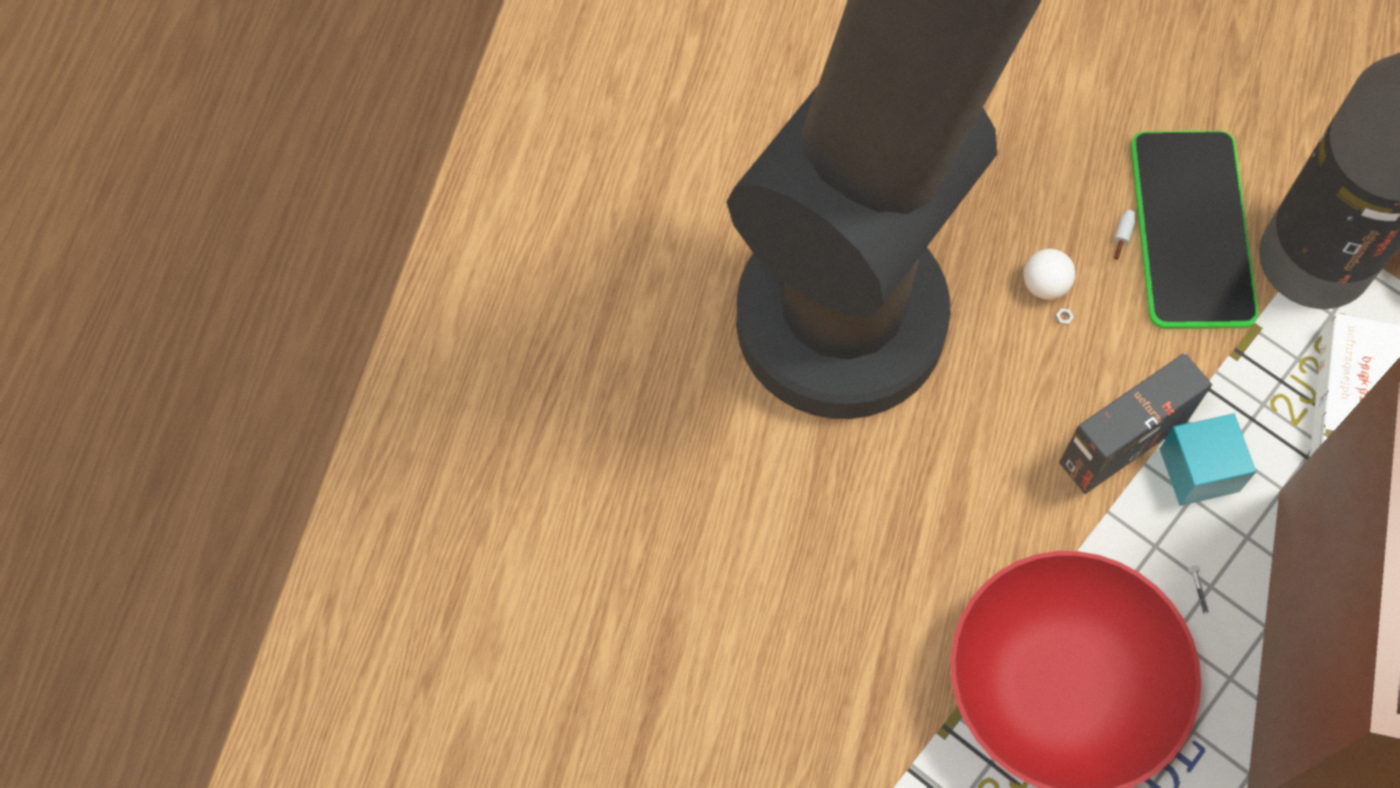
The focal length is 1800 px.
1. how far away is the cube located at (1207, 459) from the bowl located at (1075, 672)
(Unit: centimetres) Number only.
15.3
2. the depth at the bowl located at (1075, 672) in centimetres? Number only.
108.4
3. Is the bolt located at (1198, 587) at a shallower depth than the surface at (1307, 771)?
No.
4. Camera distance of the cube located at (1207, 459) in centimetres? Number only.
109.6
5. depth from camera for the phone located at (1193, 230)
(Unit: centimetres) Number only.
119.1
